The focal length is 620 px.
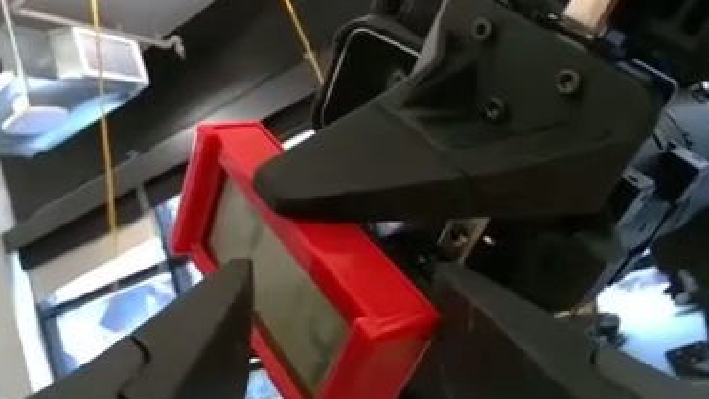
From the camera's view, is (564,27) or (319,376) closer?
(319,376)

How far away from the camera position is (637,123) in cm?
13.3

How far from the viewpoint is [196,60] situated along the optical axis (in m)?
3.724

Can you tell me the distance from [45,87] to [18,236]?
2.126m

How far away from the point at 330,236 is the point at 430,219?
0.023 m

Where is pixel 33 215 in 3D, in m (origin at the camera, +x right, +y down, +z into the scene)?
(-2.517, 0.130, 4.611)

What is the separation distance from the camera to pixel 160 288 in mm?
4218

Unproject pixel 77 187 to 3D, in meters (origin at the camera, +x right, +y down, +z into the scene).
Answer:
(-2.052, -0.091, 4.392)

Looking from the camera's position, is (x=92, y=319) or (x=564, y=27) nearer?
(x=564, y=27)

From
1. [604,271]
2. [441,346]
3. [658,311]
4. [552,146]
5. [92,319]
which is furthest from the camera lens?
[92,319]

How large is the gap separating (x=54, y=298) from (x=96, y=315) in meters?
0.463

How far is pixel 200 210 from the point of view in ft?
0.430

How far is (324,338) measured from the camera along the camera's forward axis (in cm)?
11.0

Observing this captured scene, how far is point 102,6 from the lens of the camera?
328.7cm

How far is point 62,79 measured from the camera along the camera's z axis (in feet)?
10.297

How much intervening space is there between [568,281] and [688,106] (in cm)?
9.7

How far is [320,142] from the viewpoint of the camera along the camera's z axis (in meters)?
0.120

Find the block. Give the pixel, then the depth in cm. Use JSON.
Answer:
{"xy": [307, 298], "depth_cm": 11.3}
